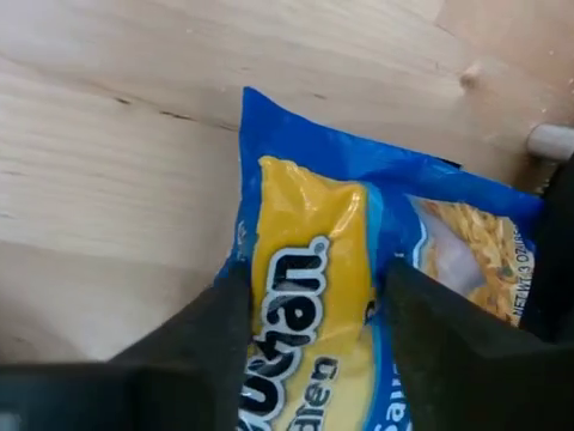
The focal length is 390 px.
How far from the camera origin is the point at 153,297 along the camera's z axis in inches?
4.59

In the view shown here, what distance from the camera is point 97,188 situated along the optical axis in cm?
9.9

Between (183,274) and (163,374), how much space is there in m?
0.079

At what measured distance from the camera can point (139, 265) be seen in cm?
11.1

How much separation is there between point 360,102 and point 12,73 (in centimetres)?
8.6

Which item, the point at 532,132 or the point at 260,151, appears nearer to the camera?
the point at 260,151

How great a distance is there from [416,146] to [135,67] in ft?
0.276

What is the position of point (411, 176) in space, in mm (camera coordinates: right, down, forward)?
(34, -10, 105)

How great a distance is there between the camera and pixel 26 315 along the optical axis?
107mm

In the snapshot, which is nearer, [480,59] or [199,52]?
[199,52]

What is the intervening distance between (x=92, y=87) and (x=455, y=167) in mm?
99

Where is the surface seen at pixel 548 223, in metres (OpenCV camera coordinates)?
(0.080, 0.002, 0.119)

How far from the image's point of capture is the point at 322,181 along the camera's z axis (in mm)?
90

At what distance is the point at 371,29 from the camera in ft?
0.340

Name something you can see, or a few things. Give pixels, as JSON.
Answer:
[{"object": "yellow printed band", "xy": [306, 287]}]

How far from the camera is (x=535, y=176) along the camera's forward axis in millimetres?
142

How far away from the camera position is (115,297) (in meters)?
0.113

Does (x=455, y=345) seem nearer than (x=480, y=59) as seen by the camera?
Yes
